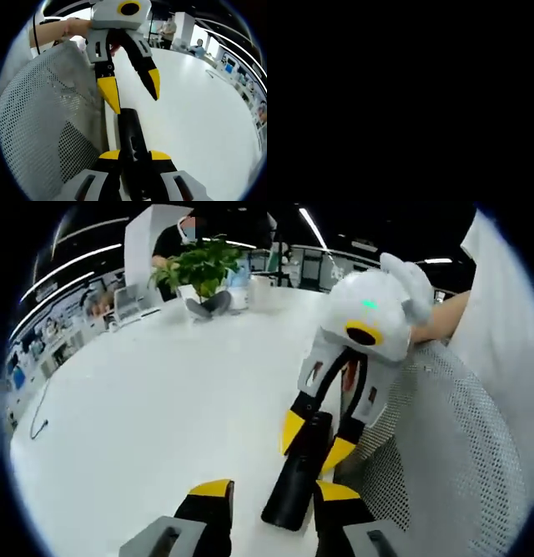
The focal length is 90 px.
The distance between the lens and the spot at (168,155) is 12 centimeters.
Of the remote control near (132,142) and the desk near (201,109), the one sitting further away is the desk.
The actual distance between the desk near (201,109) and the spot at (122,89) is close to 22 centimeters.
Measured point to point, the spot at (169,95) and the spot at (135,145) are 16 centimeters apart.
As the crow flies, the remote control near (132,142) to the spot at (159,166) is 5 centimeters.
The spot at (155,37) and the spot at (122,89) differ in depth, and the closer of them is the spot at (122,89).
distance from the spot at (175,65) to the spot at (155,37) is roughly 194 centimeters
